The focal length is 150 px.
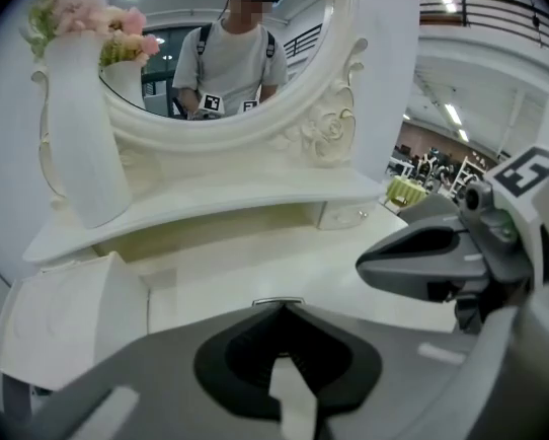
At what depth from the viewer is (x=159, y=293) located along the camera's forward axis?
0.570 ft

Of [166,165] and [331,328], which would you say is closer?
[331,328]

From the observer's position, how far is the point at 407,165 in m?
3.536

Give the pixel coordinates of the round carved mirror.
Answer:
(217, 61)

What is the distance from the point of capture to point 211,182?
0.814 ft

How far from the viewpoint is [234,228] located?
11.66 inches

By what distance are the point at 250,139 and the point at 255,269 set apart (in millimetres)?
221

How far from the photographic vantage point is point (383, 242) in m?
0.133

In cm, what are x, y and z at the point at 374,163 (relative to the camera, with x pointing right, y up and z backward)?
(34.9, 20.2, -46.5)

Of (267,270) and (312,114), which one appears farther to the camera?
(312,114)

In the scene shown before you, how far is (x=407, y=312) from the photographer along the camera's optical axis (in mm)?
166

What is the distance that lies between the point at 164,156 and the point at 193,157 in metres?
0.051

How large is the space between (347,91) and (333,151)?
142 millimetres

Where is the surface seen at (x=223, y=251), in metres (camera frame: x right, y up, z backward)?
(-0.087, -0.054, -0.248)

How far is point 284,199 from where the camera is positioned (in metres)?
0.226

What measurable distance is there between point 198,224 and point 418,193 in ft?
10.012

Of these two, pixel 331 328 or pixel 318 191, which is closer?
pixel 331 328

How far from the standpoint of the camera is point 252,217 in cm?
32.9
